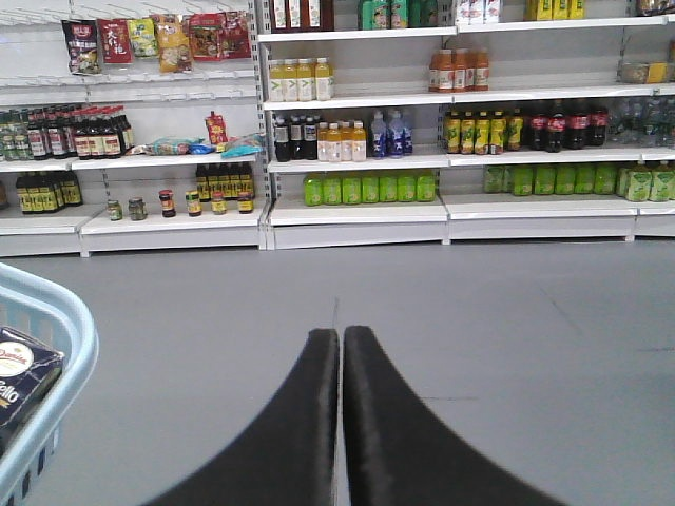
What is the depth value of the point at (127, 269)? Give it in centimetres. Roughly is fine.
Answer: 251 cm
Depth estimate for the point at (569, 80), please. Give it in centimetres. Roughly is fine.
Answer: 266 cm
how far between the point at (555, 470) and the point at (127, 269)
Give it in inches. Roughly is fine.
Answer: 79 in
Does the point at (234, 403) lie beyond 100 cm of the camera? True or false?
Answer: true
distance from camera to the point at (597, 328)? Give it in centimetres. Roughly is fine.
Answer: 185 cm
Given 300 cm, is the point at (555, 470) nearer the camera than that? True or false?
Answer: true
